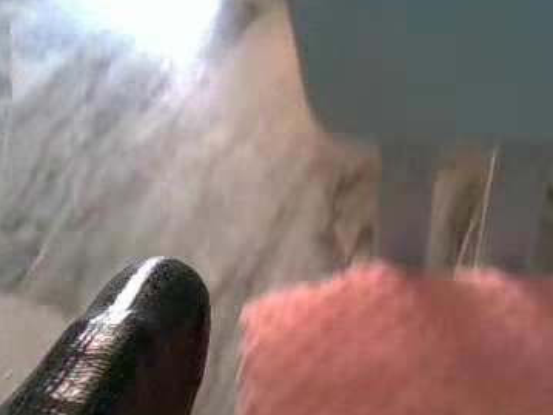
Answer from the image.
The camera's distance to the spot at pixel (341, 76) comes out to 451 millimetres.
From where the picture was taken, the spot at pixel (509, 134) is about 457 millimetres away.
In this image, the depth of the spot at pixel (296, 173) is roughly 1136 millimetres.
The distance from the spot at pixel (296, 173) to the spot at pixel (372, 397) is 729 millimetres.
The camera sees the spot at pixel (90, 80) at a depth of 1384 millimetres.
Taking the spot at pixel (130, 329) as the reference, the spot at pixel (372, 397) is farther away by 353 millimetres.
